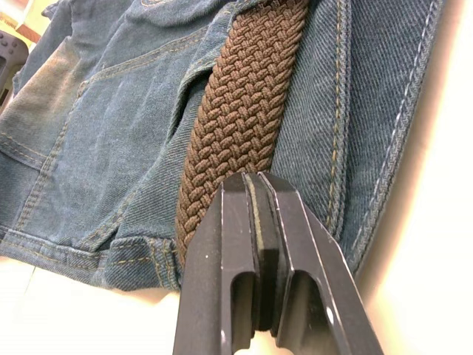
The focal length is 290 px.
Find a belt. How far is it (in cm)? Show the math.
Pixel: (244, 103)
Edges: (194, 120), (275, 140)
Size in the image = sqrt((275 - 194)**2 + (140 - 120)**2) = 83 px
Real size ~ 3.3 cm
Distance from the camera = focal length * real size / size in the image = 290 * 3.3 / 83 = 11.5 cm
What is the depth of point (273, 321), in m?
0.067
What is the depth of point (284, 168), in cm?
10.1
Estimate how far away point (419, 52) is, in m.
0.089
